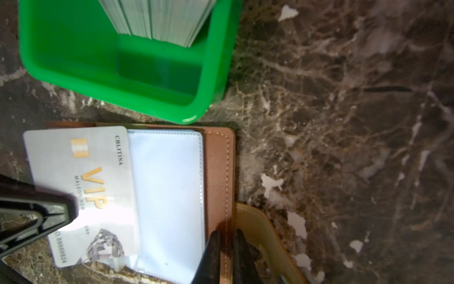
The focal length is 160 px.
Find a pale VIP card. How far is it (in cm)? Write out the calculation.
Pixel: (79, 162)
Endpoints: (74, 128), (96, 260)
Apparent span = sqrt((96 - 74)^2 + (260 - 128)^2) = 134 px
Physical span ≈ 8.8 cm
Depth = focal length * physical span / apparent span = 160 * 8.8 / 134 = 10.5 cm
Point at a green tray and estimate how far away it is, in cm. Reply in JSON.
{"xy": [164, 80], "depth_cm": 9.7}
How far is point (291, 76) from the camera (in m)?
0.08
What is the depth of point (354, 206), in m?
0.08
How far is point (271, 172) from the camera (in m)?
0.09
